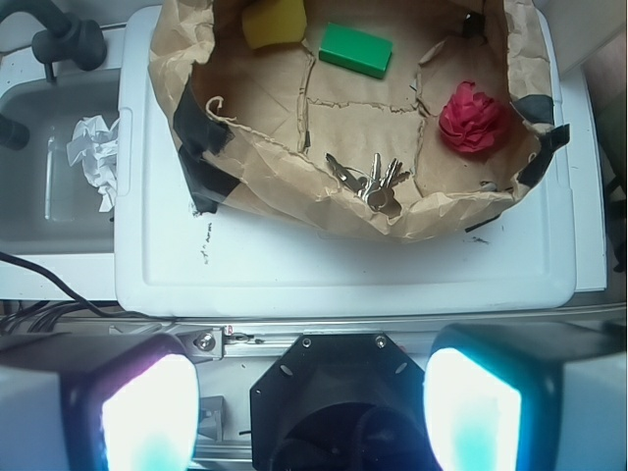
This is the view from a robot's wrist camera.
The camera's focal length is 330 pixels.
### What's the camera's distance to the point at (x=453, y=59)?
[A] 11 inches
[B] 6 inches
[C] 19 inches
[A] 11 inches

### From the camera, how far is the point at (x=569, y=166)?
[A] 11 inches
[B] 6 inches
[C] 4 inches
[A] 11 inches

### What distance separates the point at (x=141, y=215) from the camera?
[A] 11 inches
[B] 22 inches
[A] 11 inches

